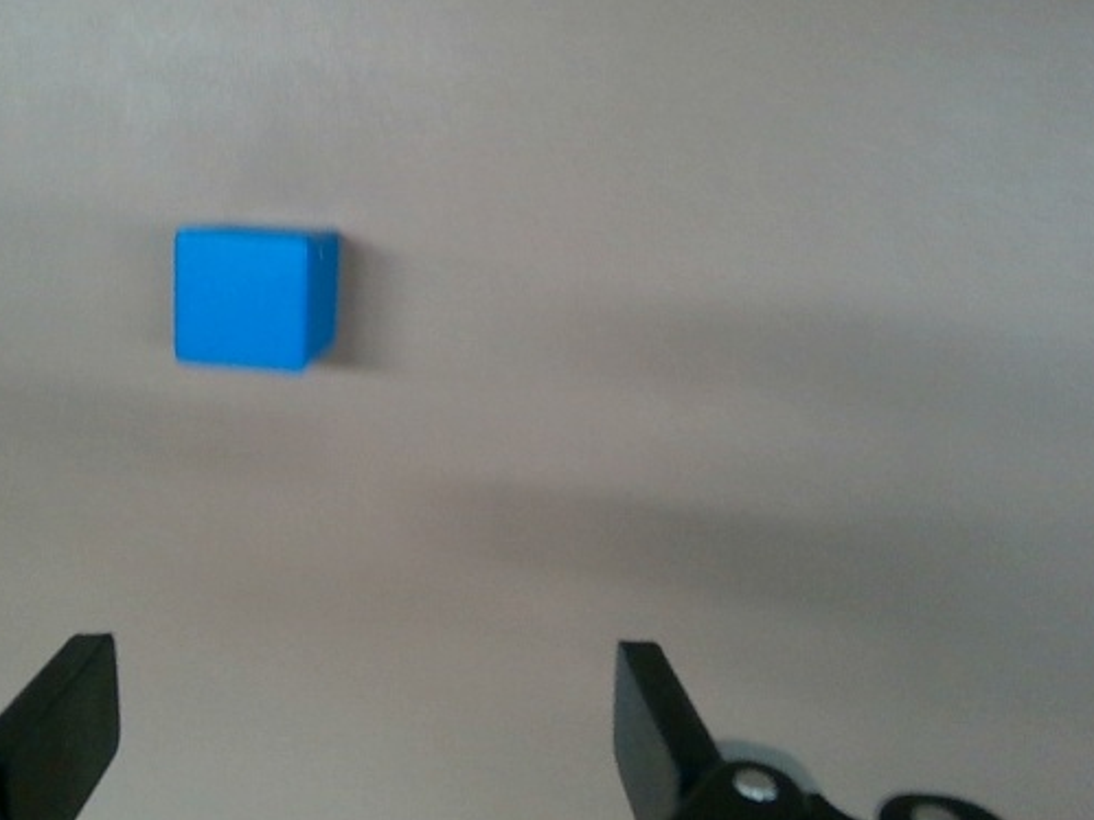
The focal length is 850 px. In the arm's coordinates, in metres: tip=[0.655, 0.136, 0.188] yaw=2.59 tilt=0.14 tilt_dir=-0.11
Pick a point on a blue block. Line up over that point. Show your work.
Blue block: pixel (253, 288)
Where the gripper would land: (456, 419)
Gap right in the picture ≈ -0.067 m
Gap up in the picture ≈ 0.059 m
Picture right, in the arm's axes = (cos(yaw), sin(yaw)) = (cos(2.59), sin(2.59)) = (-0.852, 0.524)
Picture up, in the arm's axes = (-sin(yaw), cos(yaw)) = (-0.524, -0.852)
Move = gap right * picture right + gap up * picture up = -0.067 * (-0.852, 0.524) + 0.059 * (-0.524, -0.852) = (0.026, -0.085) m
New position = tip + move = (0.655, 0.136) + (0.026, -0.085) = (0.681, 0.051) m
Distance to move = sqrt(0.026^2 + (-0.085)^2) = 0.089 m
Lined up before moving (within 0.02 m)? 0.089 >= 0.02, so no
